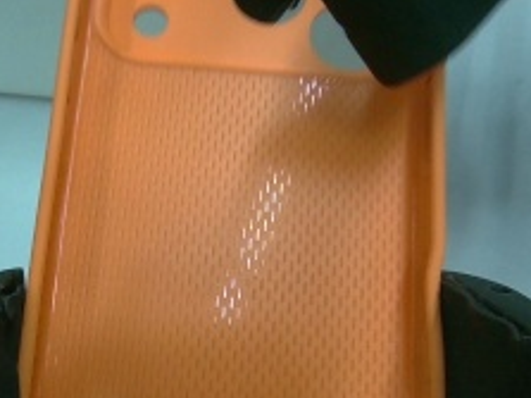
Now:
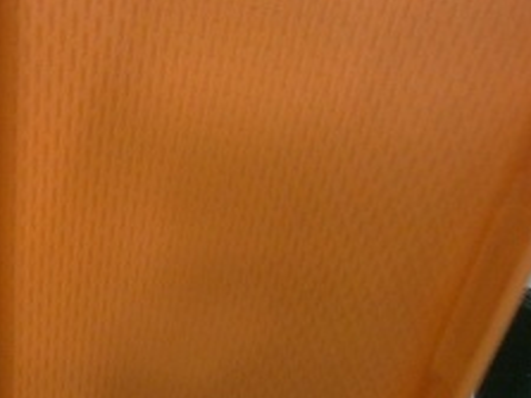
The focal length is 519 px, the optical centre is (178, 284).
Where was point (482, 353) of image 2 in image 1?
moved
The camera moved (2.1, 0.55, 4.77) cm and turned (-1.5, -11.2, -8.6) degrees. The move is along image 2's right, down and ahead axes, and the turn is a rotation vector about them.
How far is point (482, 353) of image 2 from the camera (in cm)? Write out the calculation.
Match in image 1: it moved, so can't triangulate
Depth by eye: about 7.1 cm
